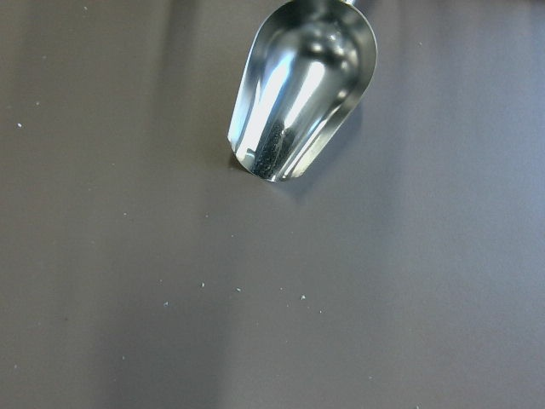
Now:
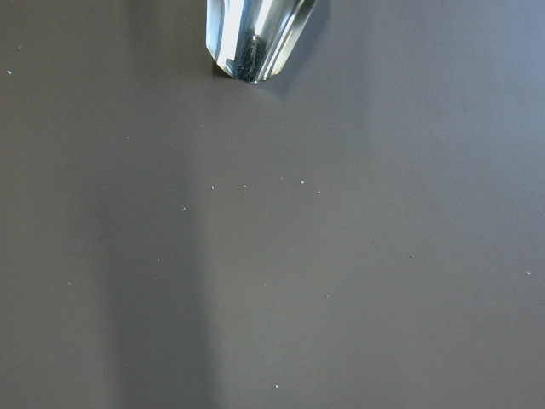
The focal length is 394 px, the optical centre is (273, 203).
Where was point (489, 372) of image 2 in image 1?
out of view
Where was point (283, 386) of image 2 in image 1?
out of view
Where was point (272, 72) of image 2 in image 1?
[292, 174]
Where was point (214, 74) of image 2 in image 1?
[229, 164]
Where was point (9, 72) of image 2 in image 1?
[20, 125]
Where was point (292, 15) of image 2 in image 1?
[323, 121]
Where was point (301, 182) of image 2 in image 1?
[302, 297]
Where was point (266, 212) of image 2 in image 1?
[257, 324]
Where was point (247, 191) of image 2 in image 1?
[240, 295]
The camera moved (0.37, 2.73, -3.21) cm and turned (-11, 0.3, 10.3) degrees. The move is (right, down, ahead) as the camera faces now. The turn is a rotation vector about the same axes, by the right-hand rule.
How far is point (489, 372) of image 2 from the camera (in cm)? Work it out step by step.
In image 1: out of view, so can't triangulate
Estimated depth ~ 36.6 cm
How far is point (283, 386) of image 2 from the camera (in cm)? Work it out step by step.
In image 1: out of view, so can't triangulate
Estimated depth ~ 36.2 cm
